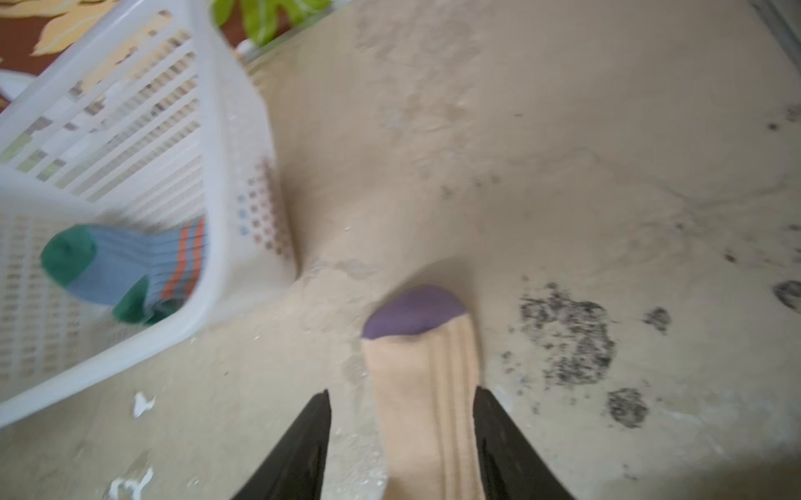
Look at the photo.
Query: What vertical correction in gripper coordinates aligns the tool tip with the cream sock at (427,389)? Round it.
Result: The gripper should go 3 inches down.
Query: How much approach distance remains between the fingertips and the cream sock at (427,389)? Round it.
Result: 3 inches.
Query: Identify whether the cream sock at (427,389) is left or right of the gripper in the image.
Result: Should be right.
